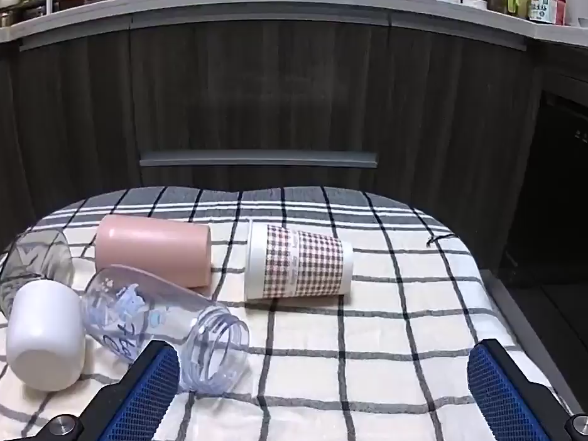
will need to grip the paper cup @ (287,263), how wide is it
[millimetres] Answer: 58
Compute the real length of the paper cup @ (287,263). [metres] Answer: 0.093
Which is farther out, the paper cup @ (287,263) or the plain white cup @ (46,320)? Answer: paper cup
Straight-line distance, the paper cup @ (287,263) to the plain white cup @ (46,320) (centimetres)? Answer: 20.2
